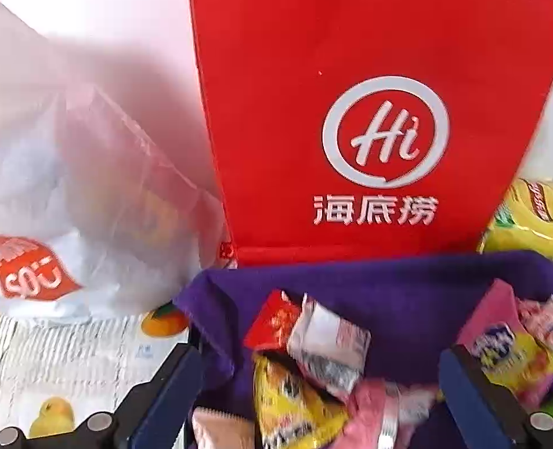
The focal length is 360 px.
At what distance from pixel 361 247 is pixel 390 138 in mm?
104

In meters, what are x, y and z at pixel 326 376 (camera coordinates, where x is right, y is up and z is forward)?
(0.032, -0.101, 0.220)

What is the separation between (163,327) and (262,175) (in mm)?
161

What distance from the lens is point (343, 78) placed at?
0.19m

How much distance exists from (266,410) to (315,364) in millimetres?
46

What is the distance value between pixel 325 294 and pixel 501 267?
0.567ft

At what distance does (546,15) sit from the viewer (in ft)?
0.46

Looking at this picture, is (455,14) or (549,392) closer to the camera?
(455,14)

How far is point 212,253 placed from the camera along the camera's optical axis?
32.3 cm

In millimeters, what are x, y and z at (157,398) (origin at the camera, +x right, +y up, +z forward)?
(-32, -44, 82)

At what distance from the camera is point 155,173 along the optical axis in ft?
0.86

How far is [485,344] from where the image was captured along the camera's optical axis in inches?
8.08

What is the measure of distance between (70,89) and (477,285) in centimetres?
36.5

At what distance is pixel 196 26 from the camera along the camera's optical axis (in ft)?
0.53

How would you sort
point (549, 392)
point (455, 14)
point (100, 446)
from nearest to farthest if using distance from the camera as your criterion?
point (100, 446) < point (455, 14) < point (549, 392)

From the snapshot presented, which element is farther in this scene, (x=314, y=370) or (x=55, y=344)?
(x=55, y=344)

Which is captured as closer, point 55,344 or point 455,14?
point 455,14

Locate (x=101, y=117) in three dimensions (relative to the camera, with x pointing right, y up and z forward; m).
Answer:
(-0.120, 0.073, 0.214)

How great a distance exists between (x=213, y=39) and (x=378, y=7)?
0.286 ft

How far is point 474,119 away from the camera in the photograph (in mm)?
200

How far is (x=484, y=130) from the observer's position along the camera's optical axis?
0.21 metres

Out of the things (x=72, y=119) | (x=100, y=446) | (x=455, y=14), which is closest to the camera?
(x=100, y=446)

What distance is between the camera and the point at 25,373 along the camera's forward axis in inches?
10.22
